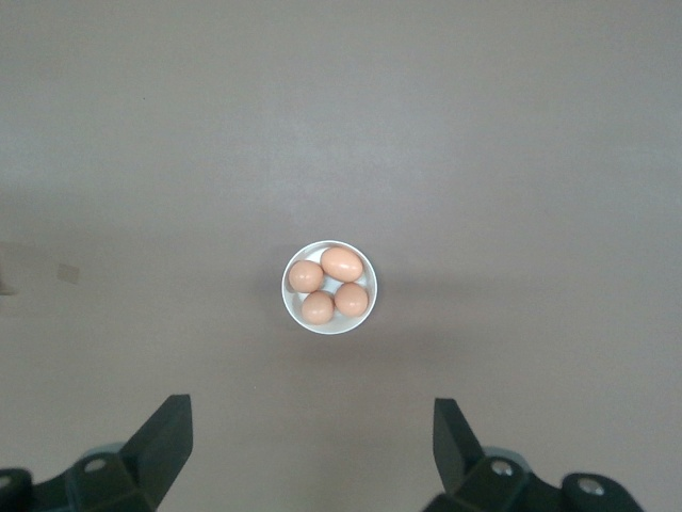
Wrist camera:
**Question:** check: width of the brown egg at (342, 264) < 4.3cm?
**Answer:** Nope

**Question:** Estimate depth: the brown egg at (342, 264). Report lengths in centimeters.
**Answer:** 51.6

